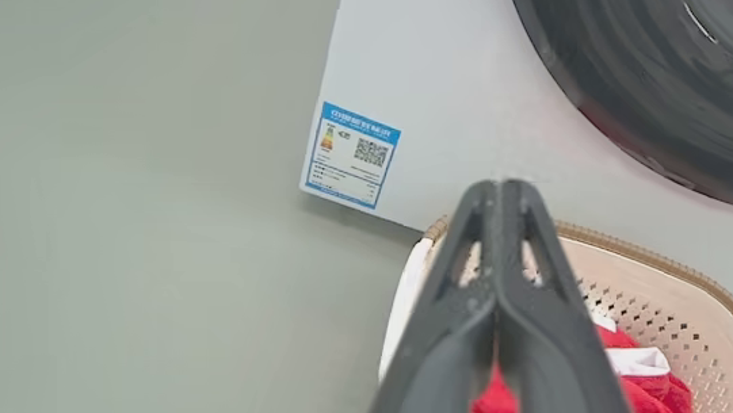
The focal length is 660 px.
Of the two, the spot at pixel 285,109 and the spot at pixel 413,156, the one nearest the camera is the spot at pixel 413,156.
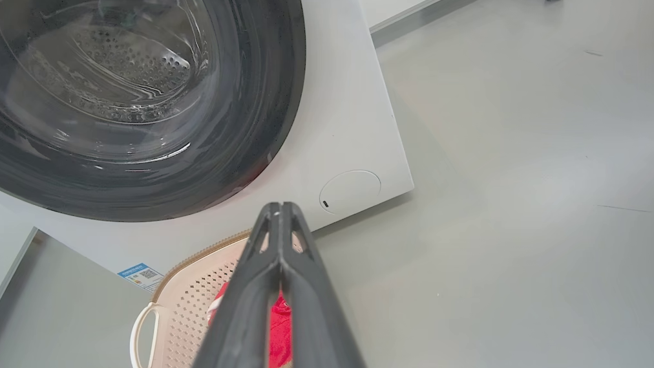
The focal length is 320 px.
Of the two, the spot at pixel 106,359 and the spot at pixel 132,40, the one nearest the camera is the spot at pixel 132,40.
